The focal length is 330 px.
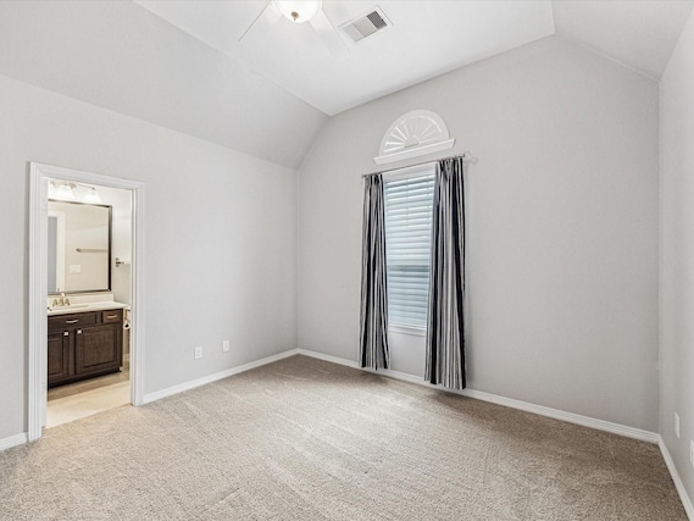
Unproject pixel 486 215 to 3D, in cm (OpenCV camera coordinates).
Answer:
(129, -41, 299)

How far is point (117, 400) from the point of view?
3295 millimetres

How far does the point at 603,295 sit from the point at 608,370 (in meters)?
0.56

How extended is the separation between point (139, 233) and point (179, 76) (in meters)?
1.43

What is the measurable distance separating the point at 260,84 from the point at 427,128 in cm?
175

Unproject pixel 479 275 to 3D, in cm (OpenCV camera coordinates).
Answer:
(124, 14, 302)

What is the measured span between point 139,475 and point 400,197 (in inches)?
124

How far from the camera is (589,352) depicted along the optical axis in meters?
2.48

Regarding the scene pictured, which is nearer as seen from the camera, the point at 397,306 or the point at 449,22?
the point at 449,22

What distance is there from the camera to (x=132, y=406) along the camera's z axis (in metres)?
3.07

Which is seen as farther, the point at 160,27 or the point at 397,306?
the point at 397,306

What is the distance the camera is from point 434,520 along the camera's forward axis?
1659 millimetres

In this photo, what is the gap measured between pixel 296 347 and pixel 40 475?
2799 mm

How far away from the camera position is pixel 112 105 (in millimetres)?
2908

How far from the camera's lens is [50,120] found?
2639 mm

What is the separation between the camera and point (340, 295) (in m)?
4.16

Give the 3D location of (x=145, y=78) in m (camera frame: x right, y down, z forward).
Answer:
(-1.66, -1.51, 2.86)

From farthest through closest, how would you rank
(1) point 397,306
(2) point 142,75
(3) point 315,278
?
(3) point 315,278 → (1) point 397,306 → (2) point 142,75

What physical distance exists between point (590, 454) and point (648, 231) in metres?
1.59

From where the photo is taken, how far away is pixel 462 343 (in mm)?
3033

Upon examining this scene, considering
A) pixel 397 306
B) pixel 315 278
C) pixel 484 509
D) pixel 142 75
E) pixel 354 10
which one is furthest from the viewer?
pixel 315 278

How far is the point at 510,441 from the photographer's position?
2.34m
